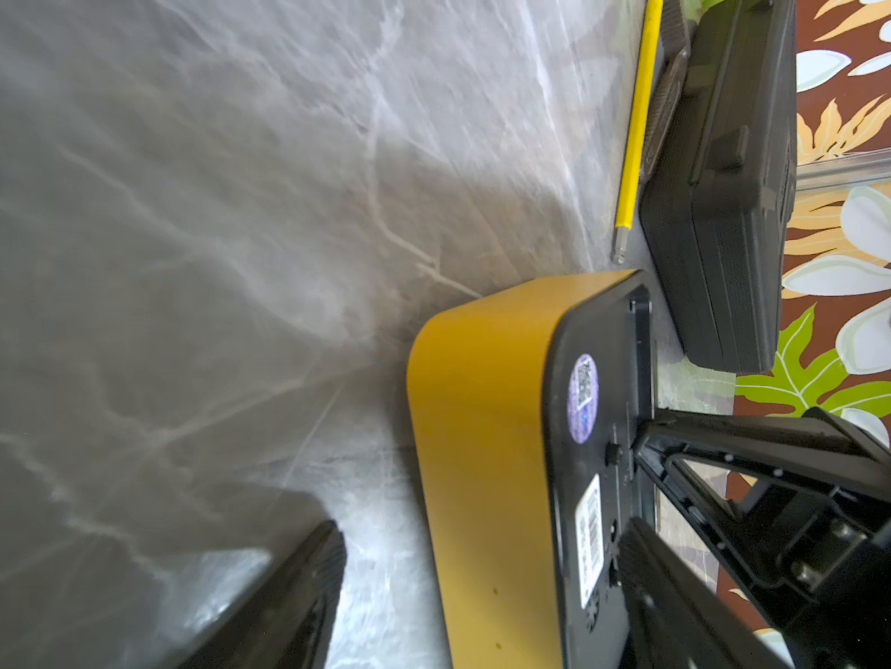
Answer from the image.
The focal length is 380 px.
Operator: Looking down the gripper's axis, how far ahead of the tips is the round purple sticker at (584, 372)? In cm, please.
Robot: 2.3 cm.
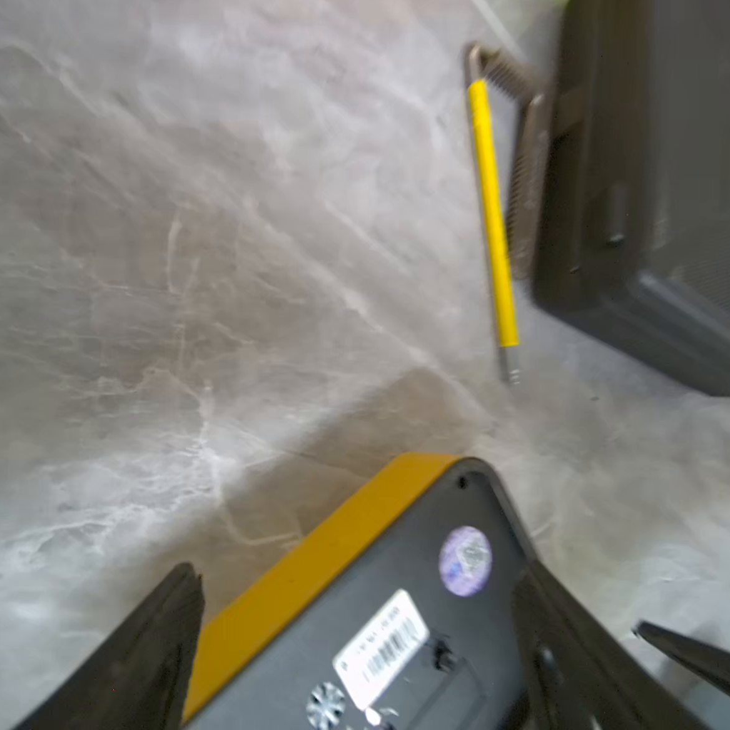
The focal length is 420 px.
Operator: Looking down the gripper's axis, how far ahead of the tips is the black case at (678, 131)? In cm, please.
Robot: 17.9 cm.
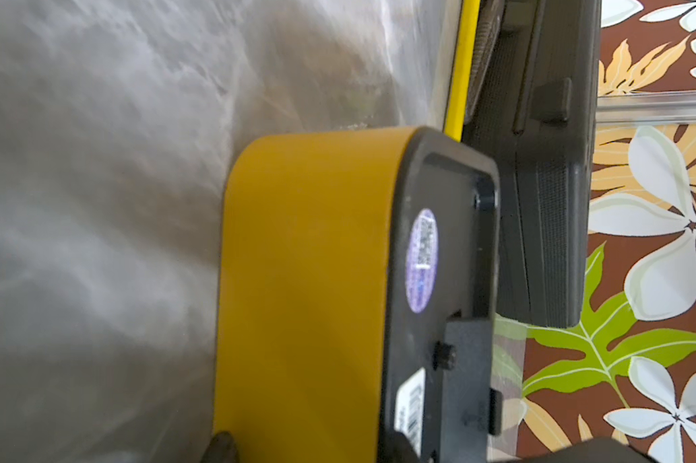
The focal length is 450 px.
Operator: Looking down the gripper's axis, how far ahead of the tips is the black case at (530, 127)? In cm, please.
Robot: 17.4 cm.
